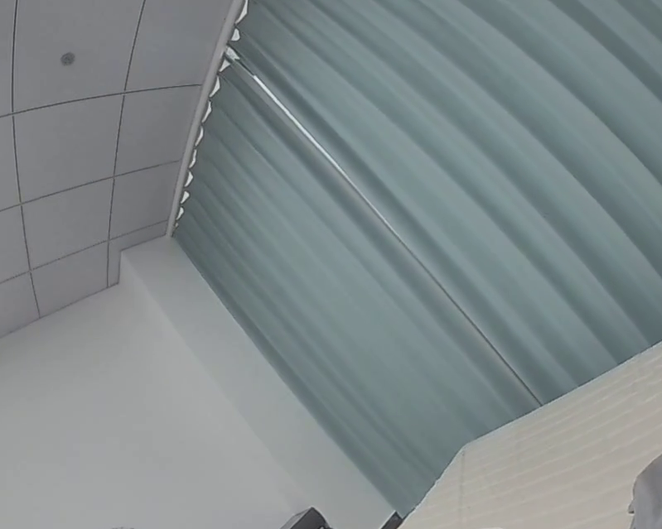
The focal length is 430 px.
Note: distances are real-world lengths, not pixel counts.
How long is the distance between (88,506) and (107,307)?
155.5 cm

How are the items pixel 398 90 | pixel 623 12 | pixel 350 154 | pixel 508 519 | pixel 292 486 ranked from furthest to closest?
pixel 292 486
pixel 350 154
pixel 398 90
pixel 623 12
pixel 508 519

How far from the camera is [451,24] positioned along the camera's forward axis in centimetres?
158.3

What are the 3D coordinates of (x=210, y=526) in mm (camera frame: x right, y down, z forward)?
(-897, 1758, 2590)

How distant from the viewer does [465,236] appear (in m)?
1.814

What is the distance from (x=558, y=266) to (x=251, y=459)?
8.141 ft

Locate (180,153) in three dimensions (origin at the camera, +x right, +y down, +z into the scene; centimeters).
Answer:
(-104.5, -78.2, 296.5)

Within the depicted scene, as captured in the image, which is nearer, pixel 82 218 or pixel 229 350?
pixel 82 218

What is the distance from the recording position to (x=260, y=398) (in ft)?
9.823

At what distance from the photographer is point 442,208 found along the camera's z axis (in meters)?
1.855

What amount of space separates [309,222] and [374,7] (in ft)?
3.787

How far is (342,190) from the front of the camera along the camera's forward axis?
221.1 centimetres

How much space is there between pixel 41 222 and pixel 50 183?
0.987 ft

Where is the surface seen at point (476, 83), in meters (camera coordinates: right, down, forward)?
(0.545, -0.726, 1.591)

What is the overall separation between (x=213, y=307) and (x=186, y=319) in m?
0.235

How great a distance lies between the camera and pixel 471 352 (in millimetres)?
1963

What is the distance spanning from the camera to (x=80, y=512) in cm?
237.7

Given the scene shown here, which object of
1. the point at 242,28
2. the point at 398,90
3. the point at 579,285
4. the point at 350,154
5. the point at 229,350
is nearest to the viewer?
the point at 579,285

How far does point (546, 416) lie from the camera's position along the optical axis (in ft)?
4.337

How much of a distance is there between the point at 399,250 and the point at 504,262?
0.537 metres

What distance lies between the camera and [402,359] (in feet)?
7.511

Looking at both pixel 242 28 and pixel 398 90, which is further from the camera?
pixel 242 28
